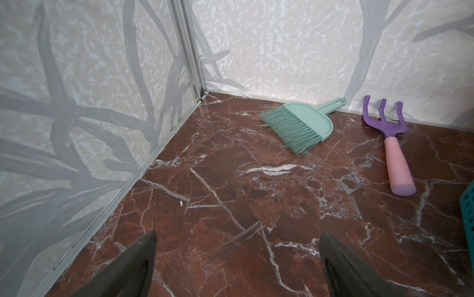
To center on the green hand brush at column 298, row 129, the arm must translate right.
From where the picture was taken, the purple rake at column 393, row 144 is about 27.9 centimeters away.
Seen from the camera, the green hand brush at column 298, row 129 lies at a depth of 32.9 centimeters.
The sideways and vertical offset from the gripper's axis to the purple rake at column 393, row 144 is 26.5 centimeters right and 3.3 centimeters down.
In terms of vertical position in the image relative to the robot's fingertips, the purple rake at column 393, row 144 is further up.
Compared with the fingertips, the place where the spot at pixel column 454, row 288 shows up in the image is lower.
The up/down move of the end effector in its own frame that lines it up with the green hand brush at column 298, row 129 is 3.1 centimeters down.
